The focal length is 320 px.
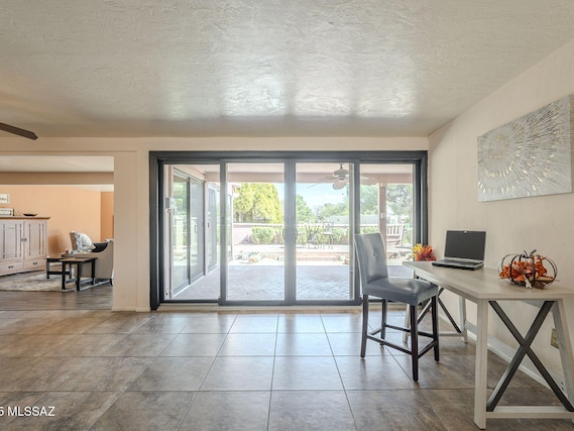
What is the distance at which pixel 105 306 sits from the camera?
4615 mm

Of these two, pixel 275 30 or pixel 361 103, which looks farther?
pixel 361 103

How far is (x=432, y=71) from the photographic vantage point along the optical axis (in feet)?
7.94

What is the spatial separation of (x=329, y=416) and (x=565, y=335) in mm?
1477

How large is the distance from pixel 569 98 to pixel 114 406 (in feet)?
11.8

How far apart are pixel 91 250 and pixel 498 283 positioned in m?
7.28

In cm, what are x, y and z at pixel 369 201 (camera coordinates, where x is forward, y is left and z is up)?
(457, -118, 20)

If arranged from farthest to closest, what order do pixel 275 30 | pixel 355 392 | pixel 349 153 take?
pixel 349 153
pixel 355 392
pixel 275 30

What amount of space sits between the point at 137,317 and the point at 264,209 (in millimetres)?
2237

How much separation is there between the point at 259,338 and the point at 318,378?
97cm

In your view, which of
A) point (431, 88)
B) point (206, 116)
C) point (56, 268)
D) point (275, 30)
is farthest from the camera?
point (56, 268)

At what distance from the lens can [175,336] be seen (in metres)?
3.39

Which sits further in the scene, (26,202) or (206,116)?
(26,202)

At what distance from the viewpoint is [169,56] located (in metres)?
2.20

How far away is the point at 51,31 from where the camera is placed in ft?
6.27

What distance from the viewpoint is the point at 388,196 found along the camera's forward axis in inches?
182

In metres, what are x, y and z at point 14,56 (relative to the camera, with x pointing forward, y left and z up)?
(2.18, 1.84, 1.08)

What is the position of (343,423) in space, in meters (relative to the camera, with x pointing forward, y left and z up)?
(1.95, -0.34, -1.26)

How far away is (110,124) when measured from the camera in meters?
3.75

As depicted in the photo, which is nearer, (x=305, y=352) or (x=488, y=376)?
(x=488, y=376)

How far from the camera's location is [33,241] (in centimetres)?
766

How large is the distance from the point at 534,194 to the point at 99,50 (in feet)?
10.5

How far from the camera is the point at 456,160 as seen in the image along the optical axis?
358 centimetres
